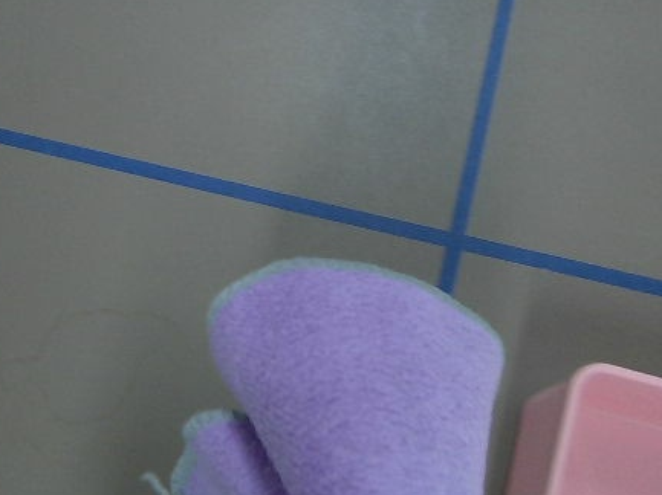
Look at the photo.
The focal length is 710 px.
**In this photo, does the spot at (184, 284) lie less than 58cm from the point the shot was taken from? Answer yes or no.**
yes

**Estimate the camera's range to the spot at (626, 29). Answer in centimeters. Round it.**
Looks like 49cm.

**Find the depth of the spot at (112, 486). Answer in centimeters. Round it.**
About 40cm.

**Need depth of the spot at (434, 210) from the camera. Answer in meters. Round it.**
Maybe 0.45m.

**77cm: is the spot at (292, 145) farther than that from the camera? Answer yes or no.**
no

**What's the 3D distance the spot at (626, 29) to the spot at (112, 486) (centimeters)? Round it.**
~44cm

